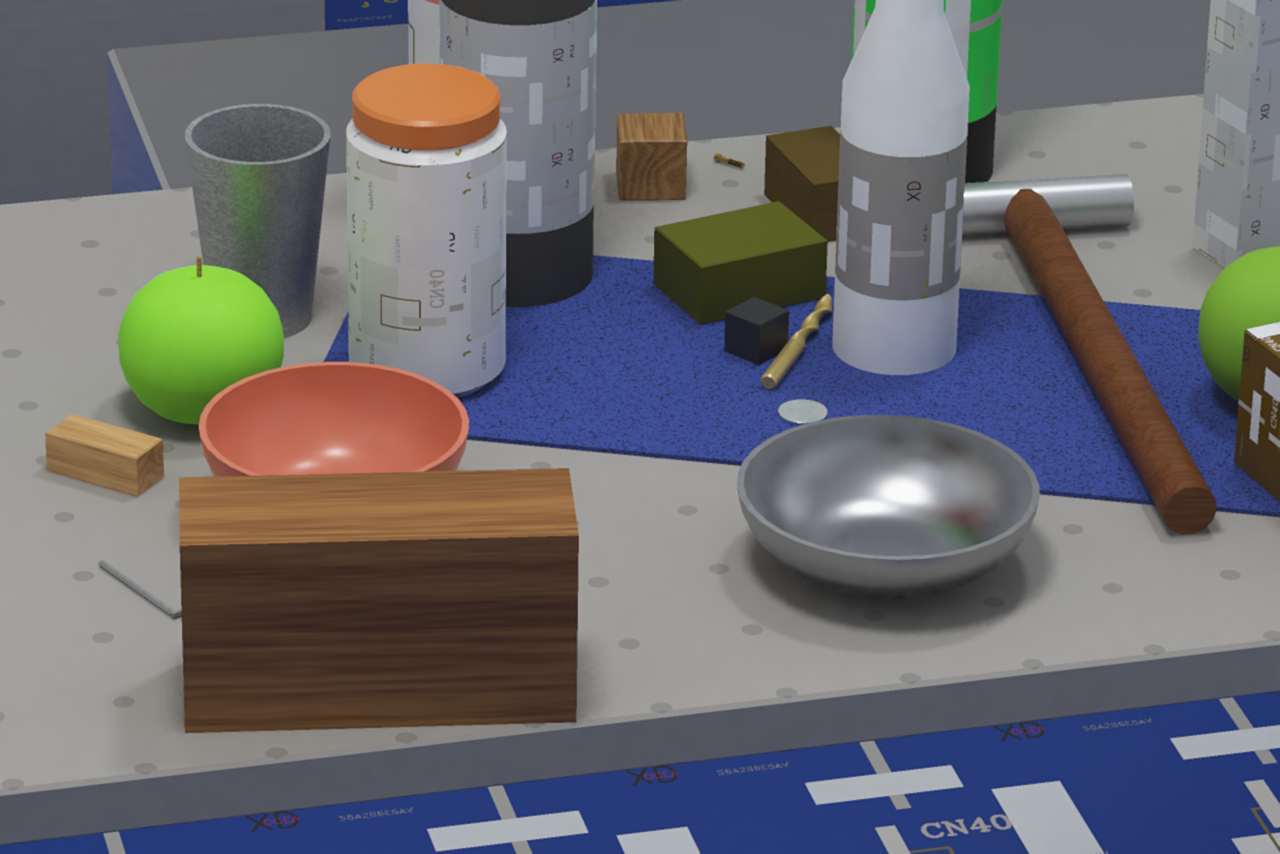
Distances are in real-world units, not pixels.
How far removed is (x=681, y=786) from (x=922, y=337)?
117.2 cm

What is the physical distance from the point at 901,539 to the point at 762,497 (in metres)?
0.066

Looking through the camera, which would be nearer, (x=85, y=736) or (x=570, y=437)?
(x=85, y=736)

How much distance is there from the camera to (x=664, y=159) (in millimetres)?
2637

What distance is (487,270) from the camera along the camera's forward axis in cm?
242.1

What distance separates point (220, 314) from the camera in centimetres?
238.5

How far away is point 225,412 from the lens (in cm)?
235.6

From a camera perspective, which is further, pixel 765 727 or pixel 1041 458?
pixel 1041 458

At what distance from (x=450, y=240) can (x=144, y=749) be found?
34.3 cm

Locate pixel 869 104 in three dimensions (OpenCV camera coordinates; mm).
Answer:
(107, -151, 2416)

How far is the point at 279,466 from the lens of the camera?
237.1cm

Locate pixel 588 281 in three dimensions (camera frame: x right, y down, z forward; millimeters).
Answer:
(-25, -72, 2555)

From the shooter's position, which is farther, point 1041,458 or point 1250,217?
point 1250,217

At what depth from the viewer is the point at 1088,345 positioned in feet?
8.089

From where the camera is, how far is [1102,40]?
386.5cm

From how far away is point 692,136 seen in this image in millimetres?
3701

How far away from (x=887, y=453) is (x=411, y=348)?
0.770ft
